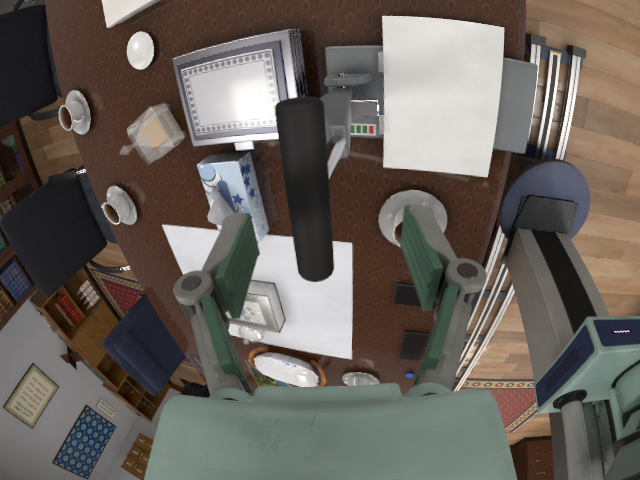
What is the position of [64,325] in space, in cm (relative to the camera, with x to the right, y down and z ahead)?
(-311.6, 104.3, 265.4)

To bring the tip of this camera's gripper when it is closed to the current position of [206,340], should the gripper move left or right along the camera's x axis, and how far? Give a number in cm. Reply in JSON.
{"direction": "left", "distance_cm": 3.7}

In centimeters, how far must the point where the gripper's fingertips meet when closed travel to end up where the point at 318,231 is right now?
3.1

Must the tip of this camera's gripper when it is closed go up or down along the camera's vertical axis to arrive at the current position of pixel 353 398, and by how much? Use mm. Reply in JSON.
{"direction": "down", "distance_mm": 32}

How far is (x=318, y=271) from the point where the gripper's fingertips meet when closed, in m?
0.051

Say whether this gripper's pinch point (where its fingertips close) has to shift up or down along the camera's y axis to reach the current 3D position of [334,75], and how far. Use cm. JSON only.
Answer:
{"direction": "up", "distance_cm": 25.3}

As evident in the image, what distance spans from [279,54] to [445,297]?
0.441 m

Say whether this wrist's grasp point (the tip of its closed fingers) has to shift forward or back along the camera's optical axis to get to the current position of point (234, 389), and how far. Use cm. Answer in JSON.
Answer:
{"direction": "back", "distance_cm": 6.9}

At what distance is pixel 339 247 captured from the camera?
693mm

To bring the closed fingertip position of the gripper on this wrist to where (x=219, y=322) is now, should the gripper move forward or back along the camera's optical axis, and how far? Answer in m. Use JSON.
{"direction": "back", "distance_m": 0.047}

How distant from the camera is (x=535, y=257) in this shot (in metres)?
0.904

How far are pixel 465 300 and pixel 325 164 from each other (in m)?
0.093

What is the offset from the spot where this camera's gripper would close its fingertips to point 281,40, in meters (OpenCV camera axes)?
(-0.062, -0.303, 0.251)

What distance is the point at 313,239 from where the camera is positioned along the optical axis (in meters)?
0.169

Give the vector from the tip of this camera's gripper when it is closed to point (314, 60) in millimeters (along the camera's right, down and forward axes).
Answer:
(-13, -310, 323)

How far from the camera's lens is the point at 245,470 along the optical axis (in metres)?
0.041

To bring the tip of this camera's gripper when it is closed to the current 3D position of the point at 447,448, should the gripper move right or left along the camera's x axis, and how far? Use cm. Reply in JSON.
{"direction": "right", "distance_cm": 1.9}

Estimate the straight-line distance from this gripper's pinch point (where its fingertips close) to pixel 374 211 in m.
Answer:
0.493

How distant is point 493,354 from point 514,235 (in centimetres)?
134.2

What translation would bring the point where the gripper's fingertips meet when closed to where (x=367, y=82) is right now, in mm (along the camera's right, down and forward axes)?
(72, -253, 300)
